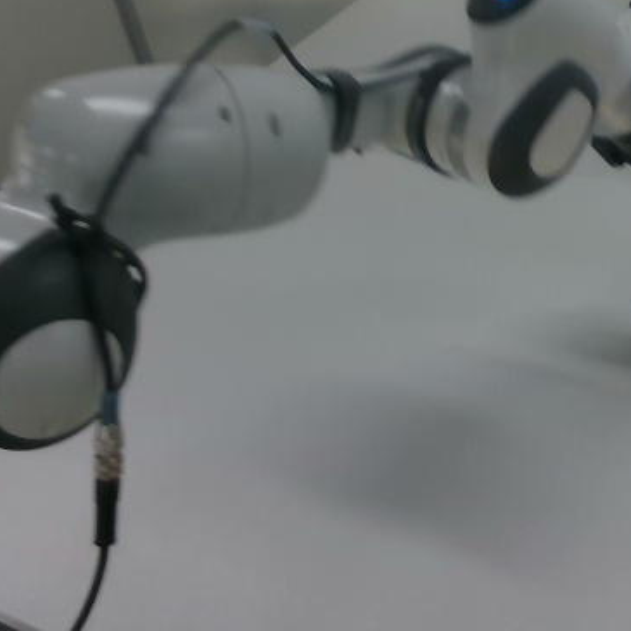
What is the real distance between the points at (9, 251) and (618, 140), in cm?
53.1
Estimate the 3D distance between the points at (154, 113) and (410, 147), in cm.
29.3
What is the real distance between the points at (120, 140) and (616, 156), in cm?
54.8
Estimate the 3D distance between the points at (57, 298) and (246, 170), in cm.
13.8
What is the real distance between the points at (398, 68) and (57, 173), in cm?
33.7
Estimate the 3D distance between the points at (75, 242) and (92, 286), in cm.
2.6
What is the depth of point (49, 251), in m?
0.535
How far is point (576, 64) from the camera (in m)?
0.782
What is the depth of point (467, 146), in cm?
78.0
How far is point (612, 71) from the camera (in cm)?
81.5
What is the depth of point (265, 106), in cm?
61.9
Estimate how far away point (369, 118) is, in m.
0.818
